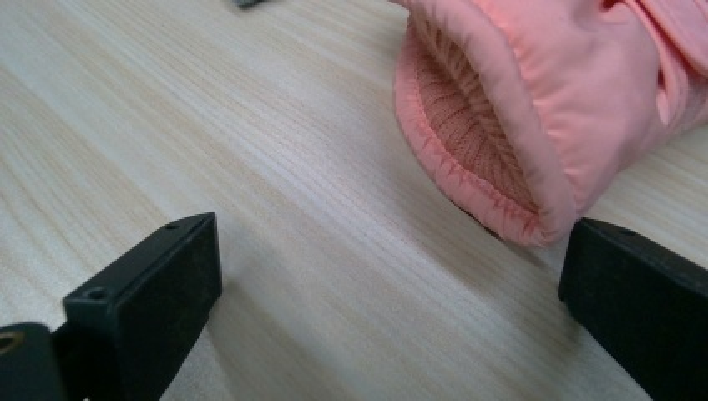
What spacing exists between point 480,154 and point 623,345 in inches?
2.20

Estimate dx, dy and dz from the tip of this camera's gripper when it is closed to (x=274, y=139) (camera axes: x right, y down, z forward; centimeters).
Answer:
(-3.5, -2.7, 0.9)

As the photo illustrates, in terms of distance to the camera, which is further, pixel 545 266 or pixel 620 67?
pixel 545 266

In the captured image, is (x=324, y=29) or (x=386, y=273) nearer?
(x=386, y=273)

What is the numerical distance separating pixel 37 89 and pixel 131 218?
0.07 m

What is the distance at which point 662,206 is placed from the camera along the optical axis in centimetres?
11.4

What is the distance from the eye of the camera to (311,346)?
0.09 metres

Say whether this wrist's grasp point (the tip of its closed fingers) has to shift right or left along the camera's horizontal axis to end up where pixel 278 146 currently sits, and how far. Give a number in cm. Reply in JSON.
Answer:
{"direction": "left", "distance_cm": 3.4}

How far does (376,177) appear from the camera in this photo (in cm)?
11.5

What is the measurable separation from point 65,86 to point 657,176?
210 mm

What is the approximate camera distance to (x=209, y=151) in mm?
120

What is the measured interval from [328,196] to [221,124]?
1.85 inches

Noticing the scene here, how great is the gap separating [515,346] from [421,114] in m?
0.07

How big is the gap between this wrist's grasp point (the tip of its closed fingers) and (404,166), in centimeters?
1.9

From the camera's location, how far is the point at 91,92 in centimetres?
13.2

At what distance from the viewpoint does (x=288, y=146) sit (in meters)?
0.12

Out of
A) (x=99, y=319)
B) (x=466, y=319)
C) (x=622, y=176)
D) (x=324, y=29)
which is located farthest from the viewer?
(x=324, y=29)

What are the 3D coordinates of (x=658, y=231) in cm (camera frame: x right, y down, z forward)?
(9.3, 1.0, 11.0)

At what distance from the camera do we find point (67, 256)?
104 mm

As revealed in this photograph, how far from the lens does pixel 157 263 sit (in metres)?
0.06

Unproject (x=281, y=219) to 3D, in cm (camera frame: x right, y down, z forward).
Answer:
(-2.1, 0.6, 10.8)

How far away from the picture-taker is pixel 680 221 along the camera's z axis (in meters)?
0.11

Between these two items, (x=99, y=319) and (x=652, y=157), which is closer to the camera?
(x=99, y=319)

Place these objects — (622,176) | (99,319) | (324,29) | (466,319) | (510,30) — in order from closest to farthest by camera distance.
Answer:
1. (99,319)
2. (510,30)
3. (466,319)
4. (622,176)
5. (324,29)

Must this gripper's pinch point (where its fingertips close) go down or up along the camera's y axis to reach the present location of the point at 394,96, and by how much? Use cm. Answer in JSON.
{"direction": "up", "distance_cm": 4.3}

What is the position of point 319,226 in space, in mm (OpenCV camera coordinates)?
(-10, 8, 107)

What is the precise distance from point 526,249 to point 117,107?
0.14m
